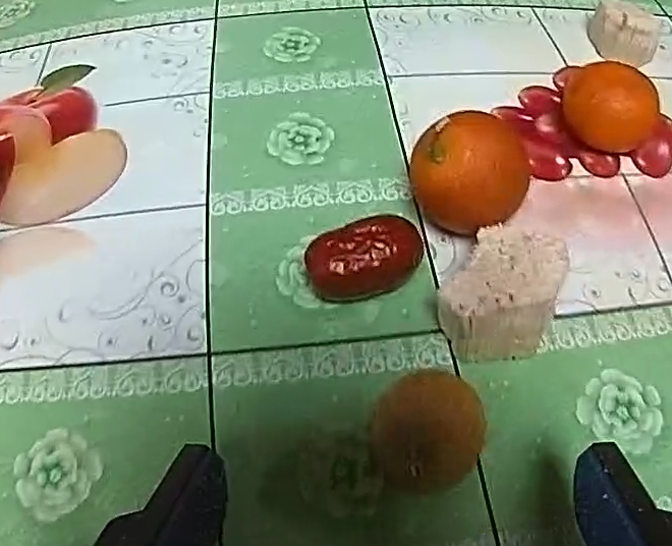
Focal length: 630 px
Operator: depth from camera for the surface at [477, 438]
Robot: Depth: 0.122m.
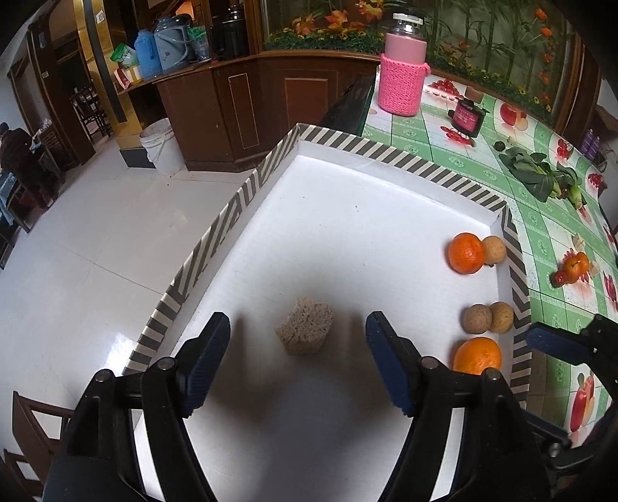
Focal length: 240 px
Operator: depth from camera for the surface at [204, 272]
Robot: Depth: 0.137m.
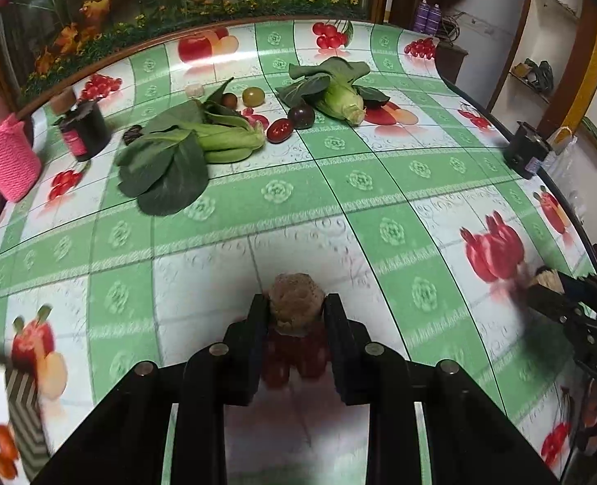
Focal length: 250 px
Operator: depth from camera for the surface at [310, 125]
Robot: Depth: 0.232m.
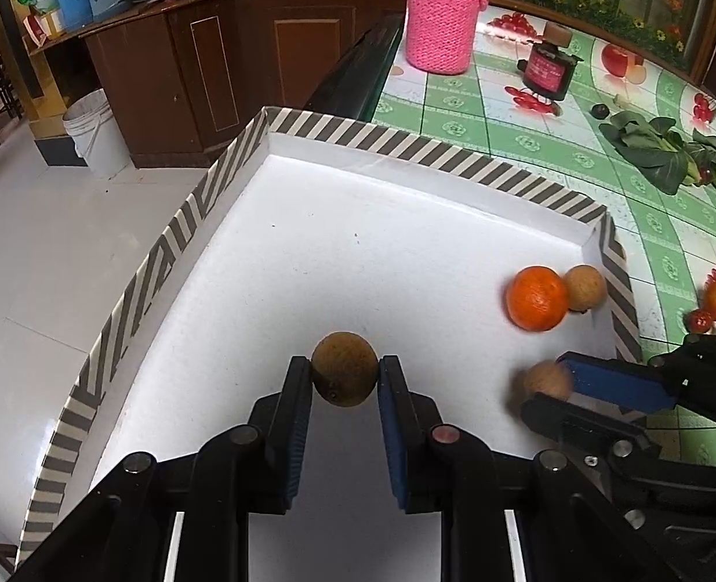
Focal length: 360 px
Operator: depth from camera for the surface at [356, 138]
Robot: Depth: 0.195m.
